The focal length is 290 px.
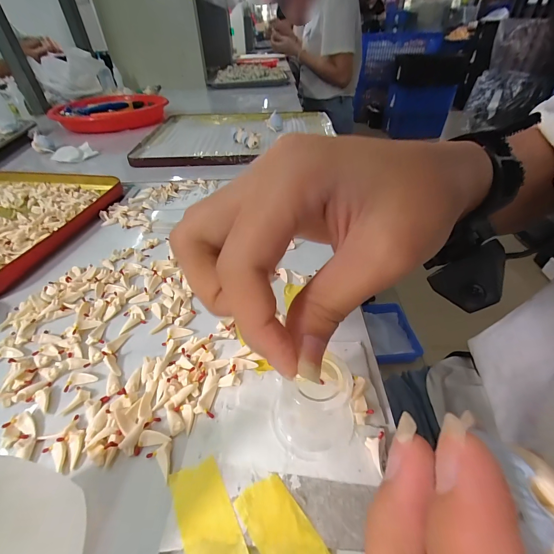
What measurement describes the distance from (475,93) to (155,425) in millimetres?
2139

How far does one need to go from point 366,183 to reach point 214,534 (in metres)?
0.137

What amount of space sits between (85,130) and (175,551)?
648mm

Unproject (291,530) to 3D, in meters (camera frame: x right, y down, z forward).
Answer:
(0.005, 0.095, 0.108)

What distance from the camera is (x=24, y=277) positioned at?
0.751 ft

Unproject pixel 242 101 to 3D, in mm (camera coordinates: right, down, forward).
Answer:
(-107, -535, 880)

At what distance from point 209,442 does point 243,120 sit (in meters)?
0.576

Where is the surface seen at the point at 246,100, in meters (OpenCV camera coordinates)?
(-0.092, -0.530, 0.866)

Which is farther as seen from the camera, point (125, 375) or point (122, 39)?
point (122, 39)

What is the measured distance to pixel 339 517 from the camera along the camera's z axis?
112 mm

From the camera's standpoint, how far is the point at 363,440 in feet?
0.425

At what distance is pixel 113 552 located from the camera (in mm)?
109

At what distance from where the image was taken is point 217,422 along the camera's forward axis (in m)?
0.139

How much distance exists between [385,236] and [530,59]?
1925 mm

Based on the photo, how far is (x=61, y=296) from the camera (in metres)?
0.207

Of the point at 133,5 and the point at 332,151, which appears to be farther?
the point at 133,5

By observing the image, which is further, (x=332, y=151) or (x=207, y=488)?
(x=207, y=488)

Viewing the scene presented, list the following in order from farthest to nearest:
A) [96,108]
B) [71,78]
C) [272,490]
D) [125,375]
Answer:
1. [71,78]
2. [96,108]
3. [125,375]
4. [272,490]

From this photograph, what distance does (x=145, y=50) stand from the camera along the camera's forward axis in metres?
0.967

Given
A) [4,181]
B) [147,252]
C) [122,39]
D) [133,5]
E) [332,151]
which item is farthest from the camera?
[122,39]

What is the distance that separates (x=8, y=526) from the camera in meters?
0.081

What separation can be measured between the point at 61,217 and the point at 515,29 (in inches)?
80.14

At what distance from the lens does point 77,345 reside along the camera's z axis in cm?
17.5
